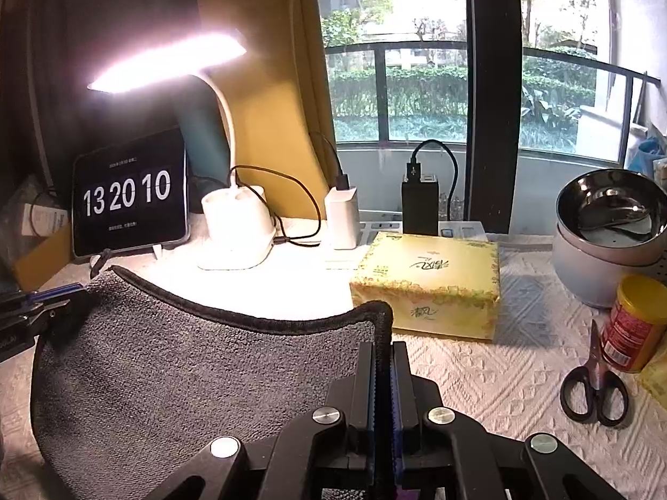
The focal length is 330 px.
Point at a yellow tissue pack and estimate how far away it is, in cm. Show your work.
Position in the image: (439, 284)
Endpoints: (353, 276), (499, 292)
Span in pixels = √((499 - 353)² + (292 - 276)²) = 147 px
True span ≈ 11.6 cm
Distance from the camera = focal length · true span / span in pixels = 330 · 11.6 / 147 = 26.0 cm
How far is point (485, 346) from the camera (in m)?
0.256
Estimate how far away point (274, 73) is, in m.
0.303
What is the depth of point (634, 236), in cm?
22.8
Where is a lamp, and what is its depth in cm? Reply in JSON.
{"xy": [189, 57], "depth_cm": 19.8}
